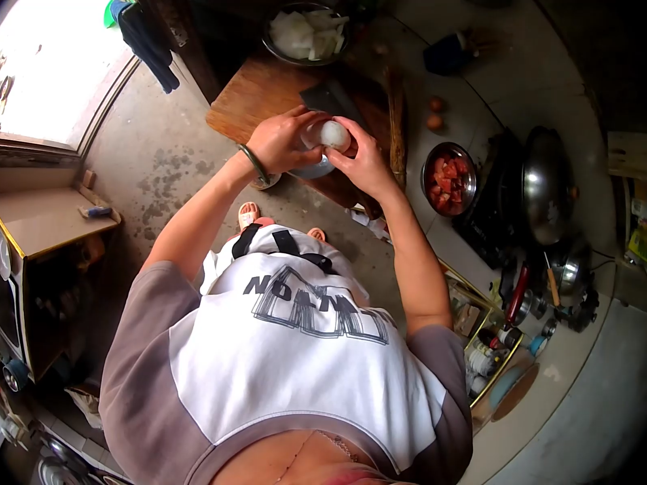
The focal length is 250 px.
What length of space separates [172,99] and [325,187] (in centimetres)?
122.8

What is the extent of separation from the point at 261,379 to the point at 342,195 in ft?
1.441

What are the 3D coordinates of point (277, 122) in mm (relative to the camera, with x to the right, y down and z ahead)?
(-61, -163, 305)

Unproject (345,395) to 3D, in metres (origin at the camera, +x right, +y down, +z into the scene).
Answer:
(0.019, 0.130, 0.182)

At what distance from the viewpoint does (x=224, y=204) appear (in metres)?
0.308

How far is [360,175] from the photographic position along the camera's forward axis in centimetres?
33.8

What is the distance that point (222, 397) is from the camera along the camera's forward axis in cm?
15.3

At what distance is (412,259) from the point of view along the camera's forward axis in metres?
0.350

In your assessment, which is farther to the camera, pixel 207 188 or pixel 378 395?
pixel 207 188

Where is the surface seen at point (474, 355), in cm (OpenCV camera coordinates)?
(110.2, 82.3, 142.8)

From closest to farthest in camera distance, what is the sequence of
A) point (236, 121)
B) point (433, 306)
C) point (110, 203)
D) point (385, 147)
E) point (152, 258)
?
point (152, 258) → point (433, 306) → point (236, 121) → point (385, 147) → point (110, 203)

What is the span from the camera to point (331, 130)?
13.41 inches

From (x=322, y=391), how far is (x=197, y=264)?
0.245 metres

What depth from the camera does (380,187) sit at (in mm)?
334

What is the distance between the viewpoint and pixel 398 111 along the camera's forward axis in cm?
48.4

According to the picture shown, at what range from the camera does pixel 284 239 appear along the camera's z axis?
45.3cm

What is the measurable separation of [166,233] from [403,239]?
13.05 inches

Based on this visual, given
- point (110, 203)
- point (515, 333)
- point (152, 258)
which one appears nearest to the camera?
point (152, 258)

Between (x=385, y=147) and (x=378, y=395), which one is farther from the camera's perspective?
(x=385, y=147)

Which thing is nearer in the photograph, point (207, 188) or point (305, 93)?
point (207, 188)

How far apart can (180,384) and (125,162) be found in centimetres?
151.6

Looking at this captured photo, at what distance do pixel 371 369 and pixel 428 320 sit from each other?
19.9 centimetres

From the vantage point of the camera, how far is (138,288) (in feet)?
0.780
